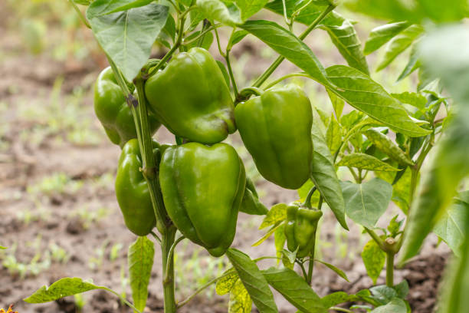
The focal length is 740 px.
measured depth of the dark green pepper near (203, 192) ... 0.611 metres
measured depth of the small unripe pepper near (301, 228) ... 0.683 metres
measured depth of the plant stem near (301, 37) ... 0.648 metres
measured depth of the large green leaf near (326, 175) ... 0.635 metres
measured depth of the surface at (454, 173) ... 0.377 metres
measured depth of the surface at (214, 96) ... 0.628 metres
